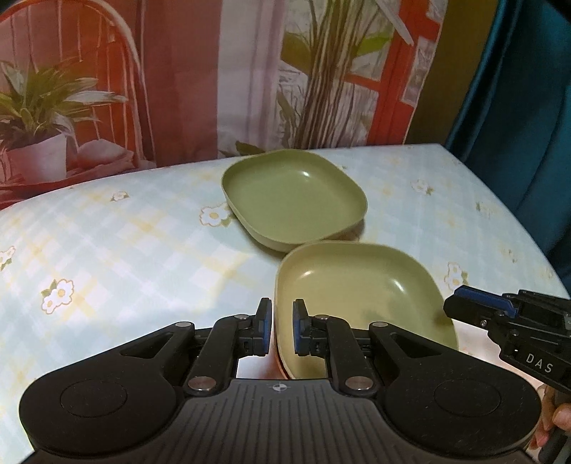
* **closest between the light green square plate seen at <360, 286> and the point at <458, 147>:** the light green square plate seen at <360, 286>
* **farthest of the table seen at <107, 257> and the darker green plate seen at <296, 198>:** the darker green plate
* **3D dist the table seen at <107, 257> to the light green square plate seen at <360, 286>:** 234 mm
